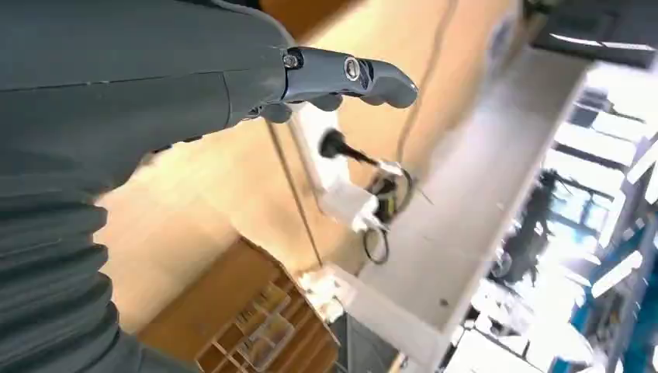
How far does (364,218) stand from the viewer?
0.47 m

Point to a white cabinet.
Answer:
(465, 225)

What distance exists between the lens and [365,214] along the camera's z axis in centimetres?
46.0

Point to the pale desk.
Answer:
(194, 202)

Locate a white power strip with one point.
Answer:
(342, 203)

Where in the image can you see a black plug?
(335, 144)
